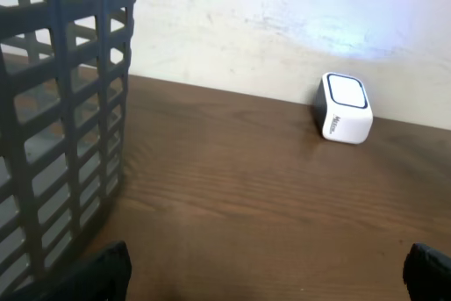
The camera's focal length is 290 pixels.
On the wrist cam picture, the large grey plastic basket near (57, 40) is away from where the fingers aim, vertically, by 64 mm up.
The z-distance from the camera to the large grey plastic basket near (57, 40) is 130 mm.
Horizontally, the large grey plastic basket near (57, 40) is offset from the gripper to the left.
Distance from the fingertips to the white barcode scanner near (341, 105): 437 mm.
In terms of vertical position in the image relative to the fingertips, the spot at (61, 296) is further down.
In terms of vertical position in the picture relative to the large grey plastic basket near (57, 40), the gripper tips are further down.
